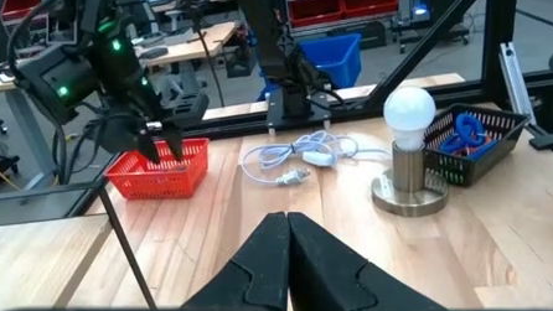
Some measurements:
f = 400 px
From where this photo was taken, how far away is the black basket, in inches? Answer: It's 22.8 inches away.
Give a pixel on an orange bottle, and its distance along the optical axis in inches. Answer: I don't see any orange bottle in this image.
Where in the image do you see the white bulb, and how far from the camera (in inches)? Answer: <409, 112>, 19.1 inches
